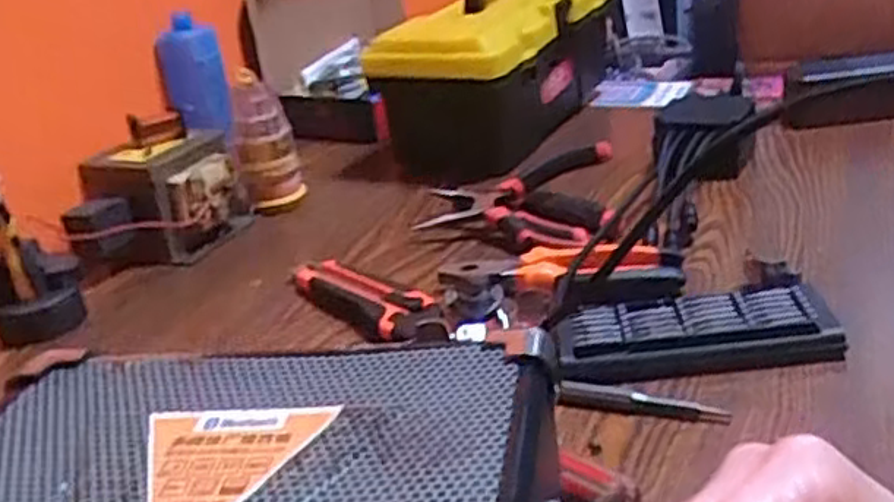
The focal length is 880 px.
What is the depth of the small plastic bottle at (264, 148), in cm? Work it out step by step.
Edges: (242, 68), (280, 209)
Physical span ≈ 12.9 cm
Apparent span = sqrt((280 - 242)^2 + (209 - 68)^2) = 146 px
Depth = focal length * physical span / apparent span = 880 * 12.9 / 146 = 77.8 cm
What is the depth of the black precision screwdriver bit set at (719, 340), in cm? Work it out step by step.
Edges: (557, 353), (838, 321)
Physical span ≈ 16.3 cm
Apparent span = sqrt((838 - 557)^2 + (353 - 321)^2) = 283 px
Depth = focal length * physical span / apparent span = 880 * 16.3 / 283 = 50.7 cm
